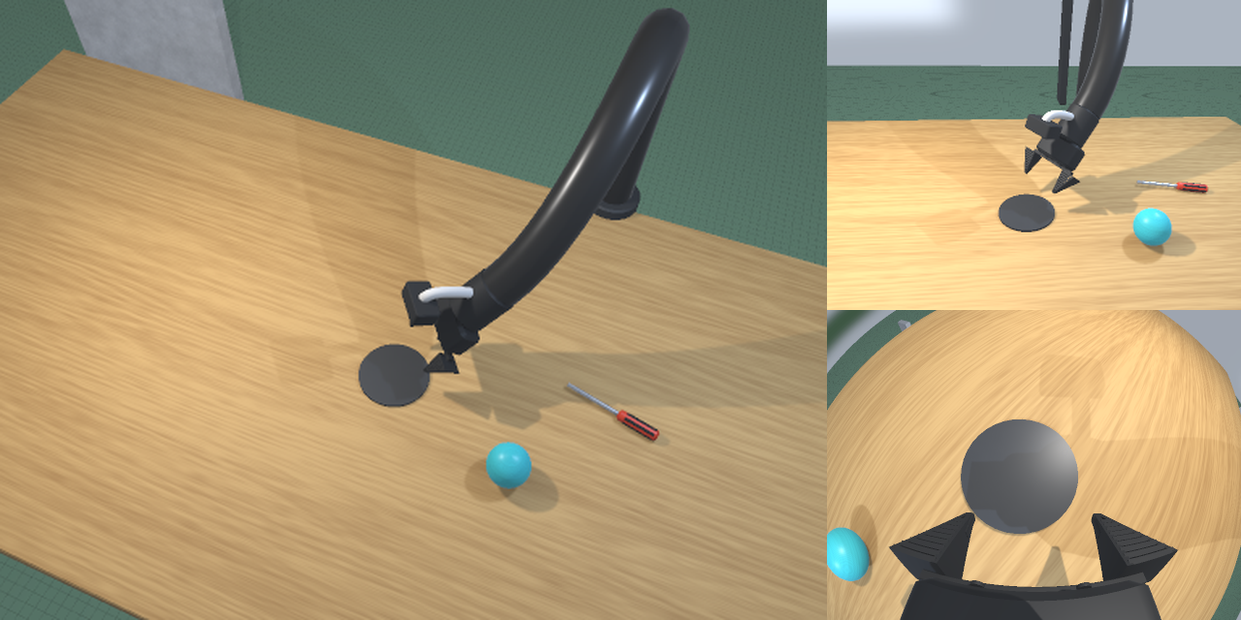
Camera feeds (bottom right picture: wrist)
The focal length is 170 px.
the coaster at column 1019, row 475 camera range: 5.5in
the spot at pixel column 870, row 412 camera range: 5.9in
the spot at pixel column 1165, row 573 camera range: 4.8in
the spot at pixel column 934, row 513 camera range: 5.1in
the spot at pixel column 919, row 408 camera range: 6.1in
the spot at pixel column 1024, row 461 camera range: 5.6in
